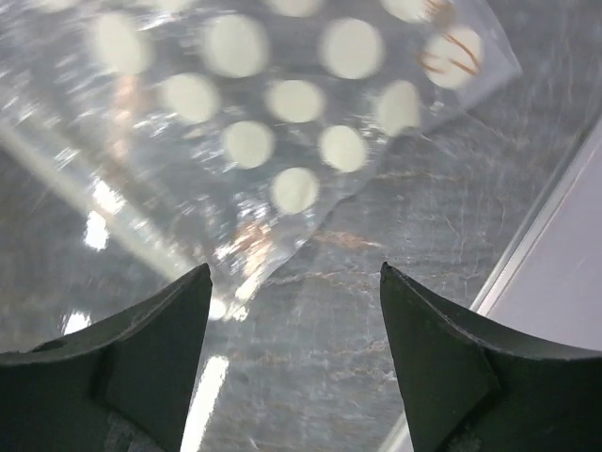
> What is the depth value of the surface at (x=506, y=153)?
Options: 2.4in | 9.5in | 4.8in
9.5in
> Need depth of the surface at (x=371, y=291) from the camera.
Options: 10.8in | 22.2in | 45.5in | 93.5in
10.8in
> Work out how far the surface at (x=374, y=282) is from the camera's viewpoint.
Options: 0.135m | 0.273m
0.273m
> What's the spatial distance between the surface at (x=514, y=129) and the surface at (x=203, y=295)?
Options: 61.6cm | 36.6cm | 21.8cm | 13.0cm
21.8cm
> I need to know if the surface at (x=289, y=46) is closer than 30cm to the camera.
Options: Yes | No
Yes
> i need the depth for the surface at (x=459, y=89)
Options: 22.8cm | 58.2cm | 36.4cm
22.8cm
